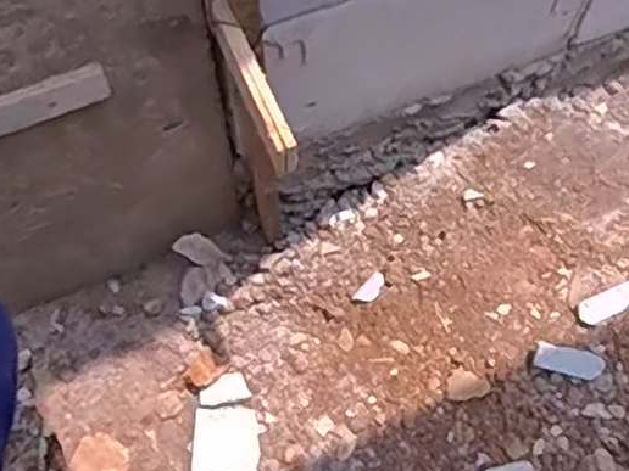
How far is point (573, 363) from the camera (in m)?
0.754
